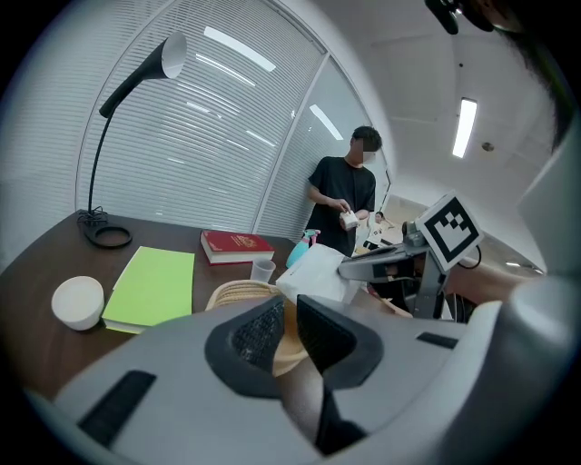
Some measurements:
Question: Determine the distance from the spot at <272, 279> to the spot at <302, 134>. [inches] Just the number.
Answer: 38.5

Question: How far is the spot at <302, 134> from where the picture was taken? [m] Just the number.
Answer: 0.879

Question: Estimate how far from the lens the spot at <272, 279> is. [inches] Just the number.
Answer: 17.8

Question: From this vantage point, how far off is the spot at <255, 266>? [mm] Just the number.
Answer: 363

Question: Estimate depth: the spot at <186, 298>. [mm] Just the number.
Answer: 211

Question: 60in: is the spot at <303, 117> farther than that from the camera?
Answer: Nope

